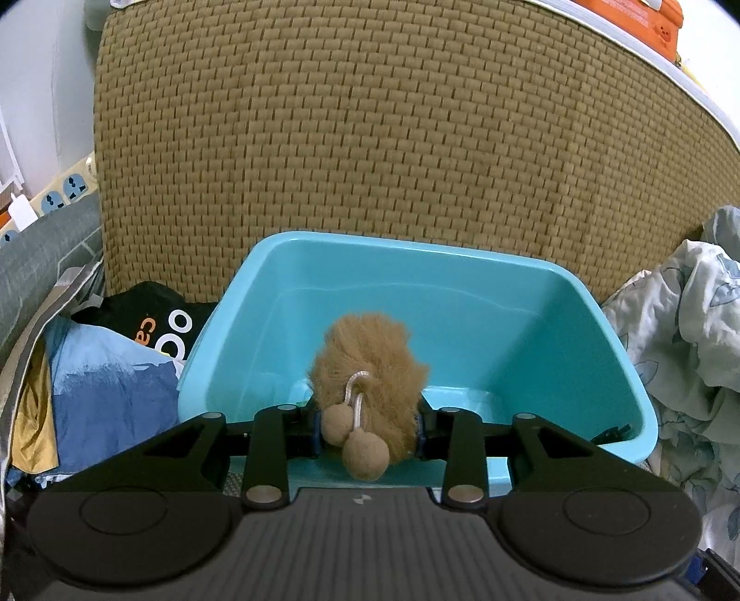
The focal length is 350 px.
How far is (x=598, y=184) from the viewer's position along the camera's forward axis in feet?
1.017

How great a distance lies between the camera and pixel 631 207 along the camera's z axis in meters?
0.322

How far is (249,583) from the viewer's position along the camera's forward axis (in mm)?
38

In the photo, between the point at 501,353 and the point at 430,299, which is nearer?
the point at 430,299

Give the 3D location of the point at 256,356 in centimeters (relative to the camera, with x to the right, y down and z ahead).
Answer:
(-7.1, 3.0, 21.7)

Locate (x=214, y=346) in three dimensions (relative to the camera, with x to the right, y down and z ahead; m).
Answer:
(-0.077, 0.018, 0.164)

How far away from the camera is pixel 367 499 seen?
6.2 cm

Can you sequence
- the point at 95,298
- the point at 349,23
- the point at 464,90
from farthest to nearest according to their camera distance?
1. the point at 95,298
2. the point at 464,90
3. the point at 349,23

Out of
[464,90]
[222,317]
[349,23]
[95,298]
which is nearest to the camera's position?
[222,317]

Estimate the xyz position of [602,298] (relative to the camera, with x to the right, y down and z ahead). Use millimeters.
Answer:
(304, -15, 370)

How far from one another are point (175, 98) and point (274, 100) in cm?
10.9

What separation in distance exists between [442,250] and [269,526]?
0.769 ft

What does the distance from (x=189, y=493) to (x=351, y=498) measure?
0.109 ft

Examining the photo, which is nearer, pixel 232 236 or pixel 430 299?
pixel 430 299

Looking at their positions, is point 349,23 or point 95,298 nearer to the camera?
point 349,23

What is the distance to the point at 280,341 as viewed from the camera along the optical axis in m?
0.270

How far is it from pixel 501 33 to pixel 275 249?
29.7 cm

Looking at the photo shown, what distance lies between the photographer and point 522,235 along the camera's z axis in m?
0.345

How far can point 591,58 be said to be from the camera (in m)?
0.234

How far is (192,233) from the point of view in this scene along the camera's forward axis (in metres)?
0.345

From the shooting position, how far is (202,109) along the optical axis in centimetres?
27.5

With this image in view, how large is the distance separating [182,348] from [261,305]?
0.132 meters

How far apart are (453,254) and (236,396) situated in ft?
0.602
